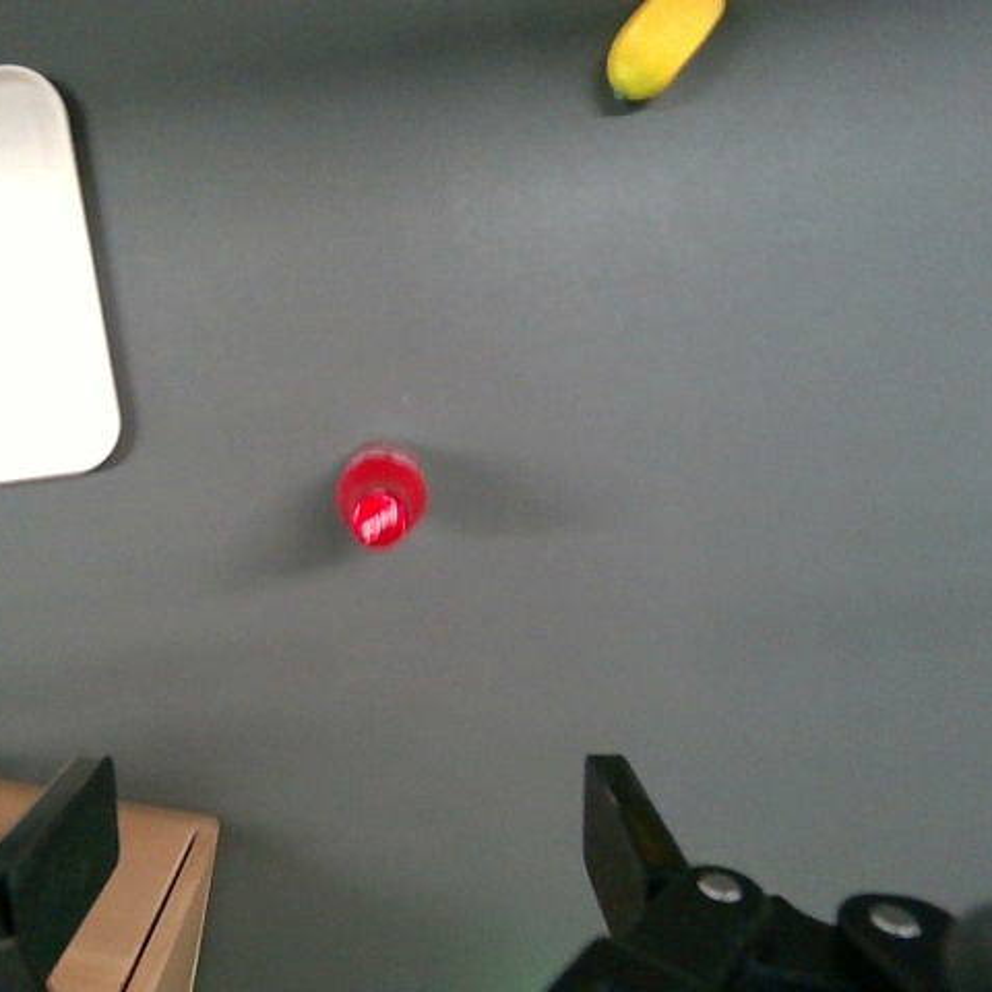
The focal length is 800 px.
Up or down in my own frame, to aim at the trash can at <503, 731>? No trash can in view
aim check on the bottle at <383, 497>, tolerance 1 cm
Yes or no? No
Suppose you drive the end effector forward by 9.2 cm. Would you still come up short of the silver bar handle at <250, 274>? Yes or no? No silver bar handle visible
